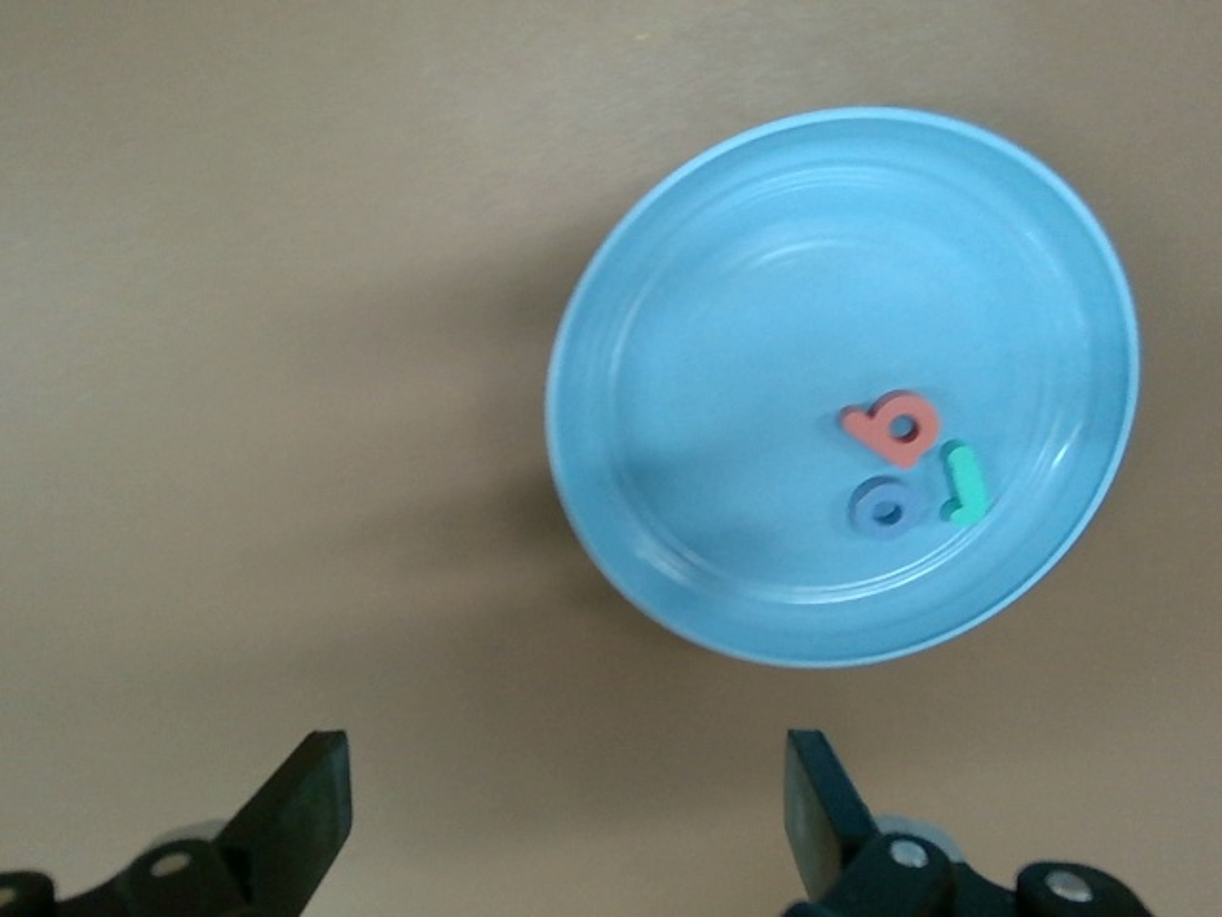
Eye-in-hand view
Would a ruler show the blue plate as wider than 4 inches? Yep
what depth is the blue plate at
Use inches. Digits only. 9.9
